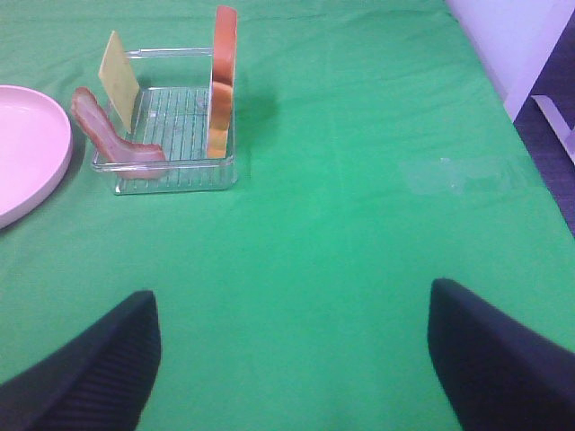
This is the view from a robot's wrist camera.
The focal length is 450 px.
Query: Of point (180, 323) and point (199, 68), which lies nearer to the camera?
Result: Point (180, 323).
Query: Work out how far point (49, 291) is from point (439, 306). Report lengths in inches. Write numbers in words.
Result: Fourteen inches.
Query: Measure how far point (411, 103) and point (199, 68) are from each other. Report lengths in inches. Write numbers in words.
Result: Eleven inches.
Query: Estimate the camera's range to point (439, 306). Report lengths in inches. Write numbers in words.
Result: Four inches.
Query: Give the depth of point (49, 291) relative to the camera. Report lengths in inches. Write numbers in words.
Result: Fifteen inches.
